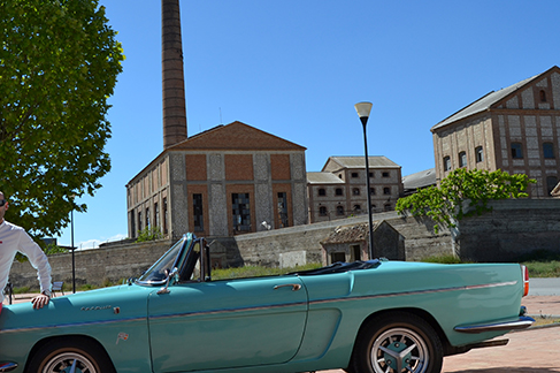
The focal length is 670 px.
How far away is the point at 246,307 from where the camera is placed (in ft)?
17.1

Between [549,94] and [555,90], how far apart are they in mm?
799

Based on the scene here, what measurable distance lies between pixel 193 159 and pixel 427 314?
52.4 metres

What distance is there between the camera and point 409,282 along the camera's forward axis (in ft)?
18.2

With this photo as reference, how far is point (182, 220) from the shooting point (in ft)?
184

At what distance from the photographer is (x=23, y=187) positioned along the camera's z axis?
1390cm

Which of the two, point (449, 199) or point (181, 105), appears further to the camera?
point (181, 105)

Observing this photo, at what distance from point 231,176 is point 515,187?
28.0m

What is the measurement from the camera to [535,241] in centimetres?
3347

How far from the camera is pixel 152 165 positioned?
64821mm

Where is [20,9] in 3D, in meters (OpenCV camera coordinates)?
(-5.25, -3.57, 13.12)

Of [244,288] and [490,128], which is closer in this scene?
[244,288]

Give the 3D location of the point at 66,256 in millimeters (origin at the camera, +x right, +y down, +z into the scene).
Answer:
(-16538, 5399, 50781)

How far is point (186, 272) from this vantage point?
17.7 ft

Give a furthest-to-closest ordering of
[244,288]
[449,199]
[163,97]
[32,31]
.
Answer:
[163,97], [449,199], [32,31], [244,288]

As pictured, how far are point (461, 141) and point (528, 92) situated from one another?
7.24m

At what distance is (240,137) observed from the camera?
58.6m

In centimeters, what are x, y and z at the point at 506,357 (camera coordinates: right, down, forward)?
(246, 187, 767)

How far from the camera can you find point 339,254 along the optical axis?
36250mm

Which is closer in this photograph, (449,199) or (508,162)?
(449,199)

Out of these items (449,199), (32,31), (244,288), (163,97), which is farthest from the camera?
(163,97)

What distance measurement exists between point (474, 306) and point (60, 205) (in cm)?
1130

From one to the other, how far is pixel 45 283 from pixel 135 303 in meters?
0.71
